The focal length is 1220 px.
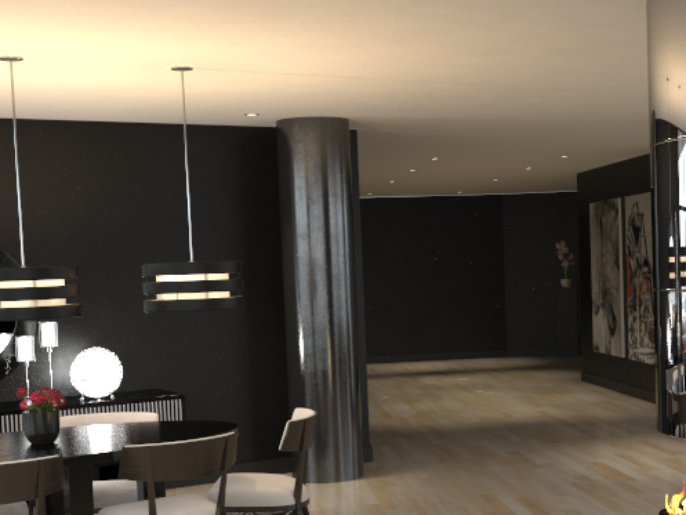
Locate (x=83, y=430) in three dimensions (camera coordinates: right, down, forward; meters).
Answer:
(-1.44, 0.97, 6.90)

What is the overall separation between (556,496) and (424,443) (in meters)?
2.83

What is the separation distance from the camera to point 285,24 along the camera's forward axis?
224 inches

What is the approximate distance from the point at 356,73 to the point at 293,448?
2.20 m

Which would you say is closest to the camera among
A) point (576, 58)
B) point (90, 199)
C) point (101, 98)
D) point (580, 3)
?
point (580, 3)

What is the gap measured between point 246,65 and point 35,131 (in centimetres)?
265

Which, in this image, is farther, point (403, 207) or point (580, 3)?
point (403, 207)

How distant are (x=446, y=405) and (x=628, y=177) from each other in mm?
3335

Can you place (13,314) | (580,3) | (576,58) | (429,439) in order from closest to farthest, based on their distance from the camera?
(580,3) < (13,314) < (576,58) < (429,439)

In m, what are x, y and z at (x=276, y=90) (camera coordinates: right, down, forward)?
(-0.40, -1.04, 7.78)

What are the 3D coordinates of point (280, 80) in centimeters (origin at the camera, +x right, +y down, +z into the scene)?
(-36, -104, 739)

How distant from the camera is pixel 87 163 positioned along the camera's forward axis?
9.06 m

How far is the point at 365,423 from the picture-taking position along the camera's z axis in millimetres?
10046

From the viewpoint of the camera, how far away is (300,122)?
30.1ft

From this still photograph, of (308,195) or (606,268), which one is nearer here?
(308,195)

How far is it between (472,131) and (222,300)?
14.6 ft

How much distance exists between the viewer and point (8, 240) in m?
8.79

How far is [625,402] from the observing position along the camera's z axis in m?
13.3

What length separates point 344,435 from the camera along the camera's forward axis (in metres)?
9.18

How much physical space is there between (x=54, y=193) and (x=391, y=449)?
3.68 metres

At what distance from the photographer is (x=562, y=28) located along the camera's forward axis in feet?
19.4

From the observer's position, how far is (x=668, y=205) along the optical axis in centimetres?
476

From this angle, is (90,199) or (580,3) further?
(90,199)
